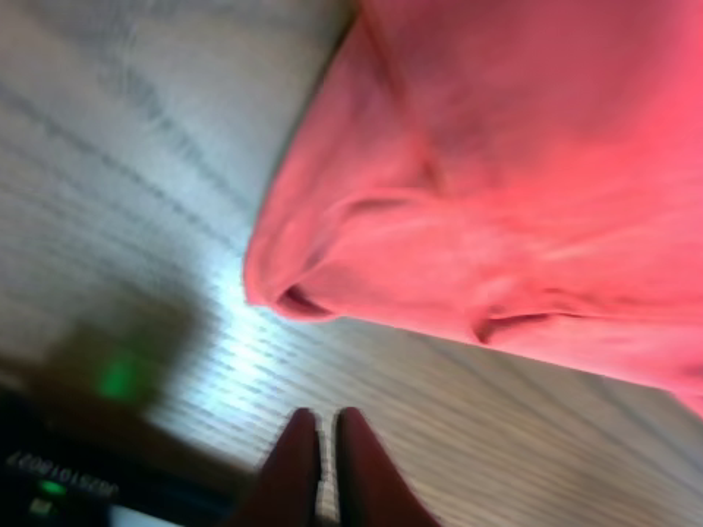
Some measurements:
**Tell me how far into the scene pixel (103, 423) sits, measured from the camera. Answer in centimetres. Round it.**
Approximately 21 cm.

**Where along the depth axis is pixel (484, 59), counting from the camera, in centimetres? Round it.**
Approximately 16 cm.

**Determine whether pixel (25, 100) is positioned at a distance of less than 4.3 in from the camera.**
No.

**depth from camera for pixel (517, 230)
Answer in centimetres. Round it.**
Approximately 19 cm.

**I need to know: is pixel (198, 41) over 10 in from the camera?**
No.

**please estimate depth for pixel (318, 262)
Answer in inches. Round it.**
Approximately 7 in.

